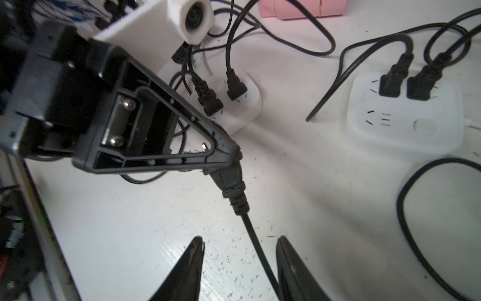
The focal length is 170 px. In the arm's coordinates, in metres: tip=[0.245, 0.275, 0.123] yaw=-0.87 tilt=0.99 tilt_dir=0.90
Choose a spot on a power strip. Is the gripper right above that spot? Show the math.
Power strip: pixel (416, 125)
Where the gripper would land: (268, 245)
Gap right in the picture: about 0.161 m
Gap up in the picture: about 0.101 m
Picture right, in the arm's axes = (cos(yaw), sin(yaw)) = (cos(-0.87), sin(-0.87)) = (0.645, -0.764)
Picture up, in the arm's axes = (-sin(yaw), cos(yaw)) = (0.764, 0.645)
Move = gap right * picture right + gap up * picture up = 0.161 * (0.645, -0.764) + 0.101 * (0.764, 0.645) = (0.181, -0.058) m
New position = tip + move = (0.245, 0.275) + (0.181, -0.058) = (0.426, 0.217) m
Length of the move = sqrt(0.181^2 + (-0.058)^2) = 0.190 m
Lined up (within 0.02 m)? 0.190 >= 0.02, so no
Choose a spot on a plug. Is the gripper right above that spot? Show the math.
Plug: pixel (230, 182)
Where the gripper would land: (268, 245)
Gap right in the picture: about -0.005 m
Gap up in the picture: about 0.033 m
Picture right, in the arm's axes = (cos(yaw), sin(yaw)) = (cos(-0.87), sin(-0.87)) = (0.645, -0.764)
Picture up, in the arm's axes = (-sin(yaw), cos(yaw)) = (0.764, 0.645)
Move = gap right * picture right + gap up * picture up = -0.005 * (0.645, -0.764) + 0.033 * (0.764, 0.645) = (0.022, 0.025) m
New position = tip + move = (0.245, 0.275) + (0.022, 0.025) = (0.267, 0.300) m
Length of the move = sqrt(0.022^2 + 0.025^2) = 0.033 m
Lined up (within 0.02 m)? 0.033 >= 0.02, so no
